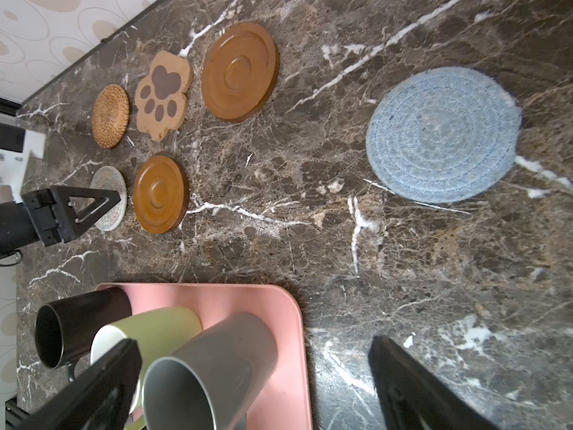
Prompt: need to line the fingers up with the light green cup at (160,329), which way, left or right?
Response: Hmm, left.

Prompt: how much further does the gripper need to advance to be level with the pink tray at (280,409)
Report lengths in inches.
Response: About 3.3 in, forward only.

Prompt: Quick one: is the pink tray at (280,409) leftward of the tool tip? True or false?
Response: False.

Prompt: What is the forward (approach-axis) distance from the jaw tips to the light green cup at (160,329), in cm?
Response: About 12.4 cm along the axis.

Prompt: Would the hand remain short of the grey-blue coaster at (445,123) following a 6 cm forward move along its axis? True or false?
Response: True.

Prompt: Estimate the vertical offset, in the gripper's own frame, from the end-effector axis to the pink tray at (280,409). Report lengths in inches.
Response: The up/down move of the end effector in its own frame that lines it up with the pink tray at (280,409) is 8.4 in down.

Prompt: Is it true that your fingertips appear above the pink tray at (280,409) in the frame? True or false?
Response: True.

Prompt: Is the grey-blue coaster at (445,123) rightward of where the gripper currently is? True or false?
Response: True.

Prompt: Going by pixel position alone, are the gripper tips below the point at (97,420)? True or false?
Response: False.

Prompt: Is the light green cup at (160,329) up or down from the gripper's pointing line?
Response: In the end effector's frame, pointing straight at the light green cup at (160,329) requires the gripper to move down.

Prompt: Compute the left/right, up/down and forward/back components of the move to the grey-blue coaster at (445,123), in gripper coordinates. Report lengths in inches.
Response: You'd move 6.4 in to the right, 2.4 in up and 5.9 in forward.

